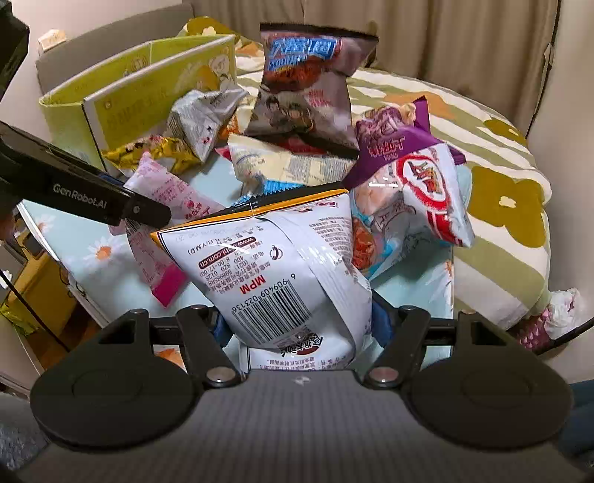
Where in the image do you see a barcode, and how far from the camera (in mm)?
(271, 313), 99 mm

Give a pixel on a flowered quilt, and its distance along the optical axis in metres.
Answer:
(501, 178), 0.594 metres

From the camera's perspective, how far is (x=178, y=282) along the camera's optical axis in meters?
0.199

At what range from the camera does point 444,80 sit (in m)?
1.114

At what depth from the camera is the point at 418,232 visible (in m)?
0.178

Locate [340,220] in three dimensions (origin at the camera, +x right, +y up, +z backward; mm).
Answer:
(18, 5, -120)

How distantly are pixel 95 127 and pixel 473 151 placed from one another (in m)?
0.899

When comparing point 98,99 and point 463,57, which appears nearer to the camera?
point 98,99

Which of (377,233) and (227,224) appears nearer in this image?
(227,224)

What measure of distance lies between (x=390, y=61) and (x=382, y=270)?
1.361m

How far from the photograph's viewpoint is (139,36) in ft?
3.440

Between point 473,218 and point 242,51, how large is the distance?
1.239 metres

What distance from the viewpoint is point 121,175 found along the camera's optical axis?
32.1 centimetres

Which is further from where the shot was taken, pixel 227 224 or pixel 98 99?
pixel 98 99

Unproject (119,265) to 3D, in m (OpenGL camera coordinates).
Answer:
(-0.175, -0.032, -0.226)

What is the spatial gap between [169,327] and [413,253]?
0.588 feet

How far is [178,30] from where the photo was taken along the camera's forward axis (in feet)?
4.161

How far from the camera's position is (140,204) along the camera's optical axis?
0.156m

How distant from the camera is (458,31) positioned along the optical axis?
88.7 cm
